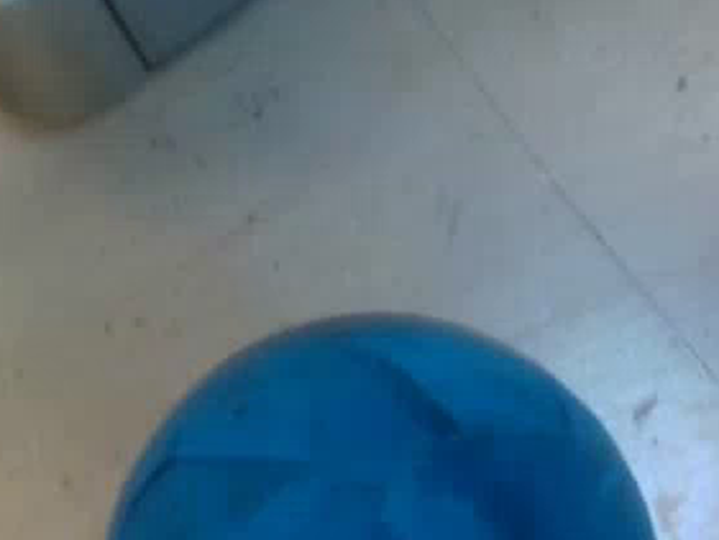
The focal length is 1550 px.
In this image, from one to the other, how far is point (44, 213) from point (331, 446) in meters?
0.149

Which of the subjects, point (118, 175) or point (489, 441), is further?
point (118, 175)

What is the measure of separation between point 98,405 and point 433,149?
7.1 centimetres

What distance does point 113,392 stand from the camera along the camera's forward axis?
25.6 centimetres

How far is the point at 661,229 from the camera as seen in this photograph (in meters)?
0.263

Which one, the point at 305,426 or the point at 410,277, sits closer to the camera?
the point at 305,426

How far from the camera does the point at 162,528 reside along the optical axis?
125mm

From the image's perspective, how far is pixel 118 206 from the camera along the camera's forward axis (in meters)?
0.260

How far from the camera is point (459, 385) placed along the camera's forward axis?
0.419 feet

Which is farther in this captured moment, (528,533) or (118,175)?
(118,175)

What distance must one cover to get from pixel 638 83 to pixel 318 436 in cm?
15.9

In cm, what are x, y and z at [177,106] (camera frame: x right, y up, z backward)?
(-3.1, 2.8, -26.3)

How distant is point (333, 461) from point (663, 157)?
15.8 centimetres

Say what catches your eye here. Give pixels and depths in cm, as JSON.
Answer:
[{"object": "tamper", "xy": [377, 461], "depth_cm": 11.9}]

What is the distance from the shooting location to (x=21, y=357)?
25.6cm

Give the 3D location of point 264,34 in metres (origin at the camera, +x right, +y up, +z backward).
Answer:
(-0.016, 0.040, -0.265)

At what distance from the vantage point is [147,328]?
25.8 centimetres

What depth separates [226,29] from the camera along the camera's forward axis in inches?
10.43
